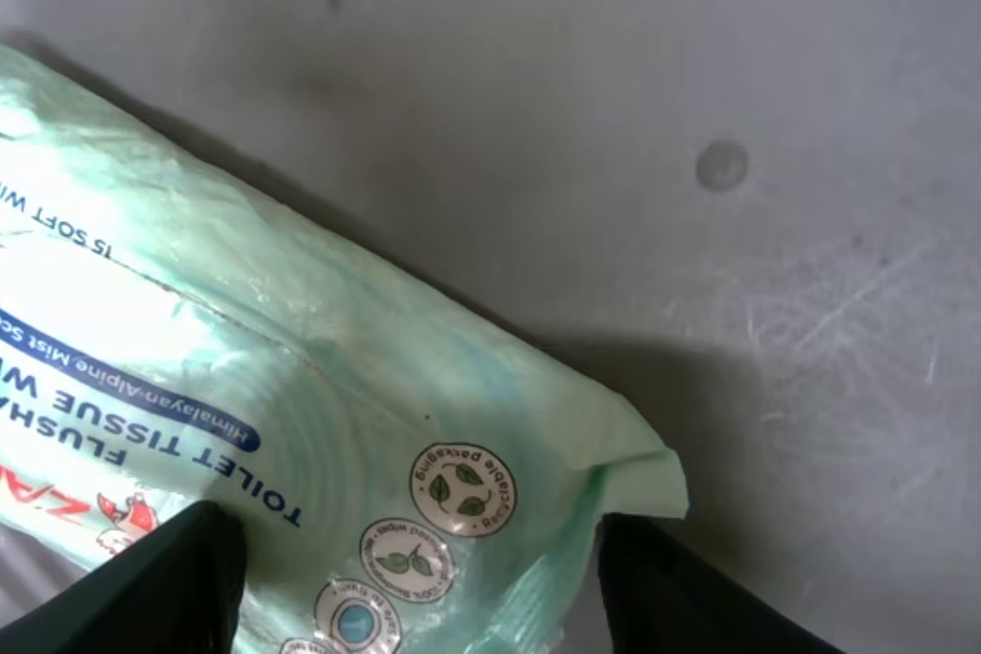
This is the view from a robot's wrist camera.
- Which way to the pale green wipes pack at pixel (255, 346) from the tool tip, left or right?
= left
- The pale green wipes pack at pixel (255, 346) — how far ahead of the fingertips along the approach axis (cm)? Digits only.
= 0.6
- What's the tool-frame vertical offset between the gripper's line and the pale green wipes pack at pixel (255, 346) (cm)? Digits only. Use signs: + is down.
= -3.2
